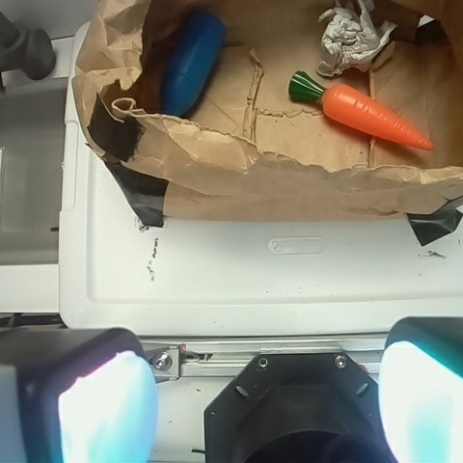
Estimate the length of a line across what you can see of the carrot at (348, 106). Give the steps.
Physical size: about 12.7 cm
Opposite edges: (291, 80), (433, 145)
Size in pixels = sqrt((433 - 291)^2 + (145 - 80)^2) = 156 px
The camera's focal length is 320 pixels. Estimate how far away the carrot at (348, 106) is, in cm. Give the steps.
Depth = focal length * physical size / size in pixels = 320 * 12.7 / 156 = 26.1 cm
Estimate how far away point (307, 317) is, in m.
0.262
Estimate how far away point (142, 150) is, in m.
0.159
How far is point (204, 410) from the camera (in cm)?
24.6
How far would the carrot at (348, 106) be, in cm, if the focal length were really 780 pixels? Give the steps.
Depth = focal length * physical size / size in pixels = 780 * 12.7 / 156 = 63.5 cm
